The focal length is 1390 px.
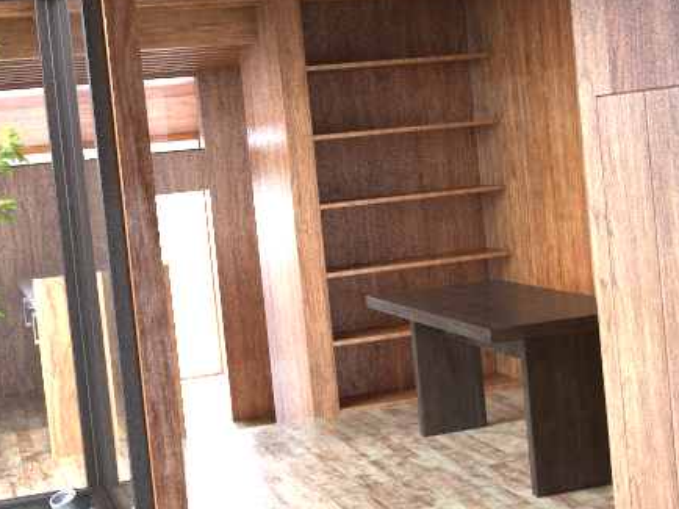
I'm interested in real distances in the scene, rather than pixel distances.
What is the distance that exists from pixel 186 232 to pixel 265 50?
4599 millimetres

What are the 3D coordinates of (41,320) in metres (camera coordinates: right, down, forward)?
(-1.53, 0.34, 7.26)

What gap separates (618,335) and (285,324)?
345 cm

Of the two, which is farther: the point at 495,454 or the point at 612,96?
the point at 495,454

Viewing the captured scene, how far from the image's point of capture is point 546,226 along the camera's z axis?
24.3ft

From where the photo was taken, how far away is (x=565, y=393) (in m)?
5.54

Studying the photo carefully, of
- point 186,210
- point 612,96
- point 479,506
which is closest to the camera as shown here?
point 612,96

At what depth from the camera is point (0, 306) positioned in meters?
9.63

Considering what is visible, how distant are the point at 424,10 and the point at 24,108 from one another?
312 cm

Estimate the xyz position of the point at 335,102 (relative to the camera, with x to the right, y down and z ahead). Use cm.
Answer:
(-2, -88, 800)

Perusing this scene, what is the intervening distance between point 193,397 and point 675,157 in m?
7.48

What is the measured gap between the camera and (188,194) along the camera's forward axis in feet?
39.9

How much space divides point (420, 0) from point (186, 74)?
2386 millimetres

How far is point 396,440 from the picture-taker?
22.5ft

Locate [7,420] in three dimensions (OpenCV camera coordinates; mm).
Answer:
(-2020, 1008, 8607)

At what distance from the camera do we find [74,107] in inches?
230

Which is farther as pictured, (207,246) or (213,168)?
(207,246)

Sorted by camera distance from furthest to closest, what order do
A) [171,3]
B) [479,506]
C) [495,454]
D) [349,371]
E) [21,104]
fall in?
[21,104]
[349,371]
[171,3]
[495,454]
[479,506]

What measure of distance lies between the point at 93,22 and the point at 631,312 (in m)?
2.04

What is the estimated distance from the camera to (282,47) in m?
7.50

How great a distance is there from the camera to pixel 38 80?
9.51 meters

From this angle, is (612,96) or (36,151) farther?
(36,151)

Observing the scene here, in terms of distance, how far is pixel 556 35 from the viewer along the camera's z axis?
7010mm
